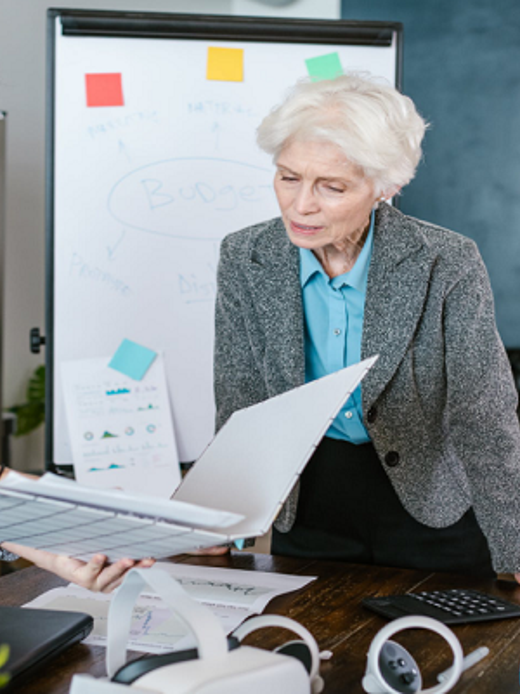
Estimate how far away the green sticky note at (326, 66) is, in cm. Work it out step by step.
Edge pixels: (307, 71), (341, 63)
Actual size: about 8.6 cm
Size in the image = sqrt((341 - 307)^2 + (71 - 63)^2) = 35 px
Focal length: about 980 px
Depth = focal length * actual size / size in the image = 980 * 8.6 / 35 = 240.8 cm
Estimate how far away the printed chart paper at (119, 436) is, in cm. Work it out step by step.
Edge pixels: (158, 357), (159, 497)
Actual size: about 33.6 cm
Size in the image = sqrt((159 - 158)^2 + (497 - 357)^2) = 140 px
Depth = focal length * actual size / size in the image = 980 * 33.6 / 140 = 235.2 cm
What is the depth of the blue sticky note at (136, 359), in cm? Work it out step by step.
Edge pixels: (115, 351), (149, 368)
Actual size: about 9.3 cm
Size in the image = sqrt((149 - 115)^2 + (368 - 351)^2) = 38 px
Depth = focal length * actual size / size in the image = 980 * 9.3 / 38 = 239.8 cm
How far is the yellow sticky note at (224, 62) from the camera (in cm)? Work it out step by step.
Edge pixels: (206, 64), (243, 64)
Actual size: about 9.1 cm
Size in the image = 243 - 206 = 37 px
Depth = focal length * actual size / size in the image = 980 * 9.1 / 37 = 241.0 cm
